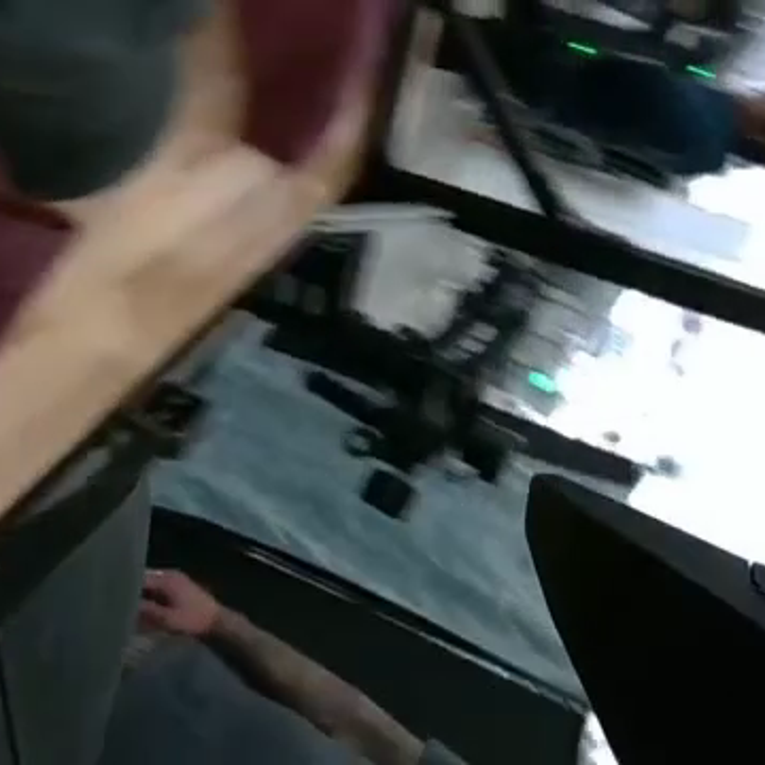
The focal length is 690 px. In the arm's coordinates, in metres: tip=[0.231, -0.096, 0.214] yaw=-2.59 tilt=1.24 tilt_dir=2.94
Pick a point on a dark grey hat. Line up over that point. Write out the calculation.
Dark grey hat: pixel (58, 64)
Spot straight below the gripper: left of the image
Offset right in the image ≈ 0.131 m
Offset up in the image ≈ -0.055 m
Image right, in the arm's axes = (cos(yaw), sin(yaw)) = (cos(-2.59), sin(-2.59)) = (-0.852, -0.524)
Image up, in the arm's axes = (-sin(yaw), cos(yaw)) = (0.524, -0.852)
Move = offset right × image right + offset up × image up = 0.131 × (-0.852, -0.524) + (-0.055) × (0.524, -0.852) = (-0.140, -0.022) m
Goal = tip + move = (0.231, -0.096) + (-0.140, -0.022) = (0.091, -0.118) m
Distance to move = √((-0.140)² + (-0.022)²) = 0.142 m
Already lined up (within 0.02 m)? 0.142 ≥ 0.02, so no
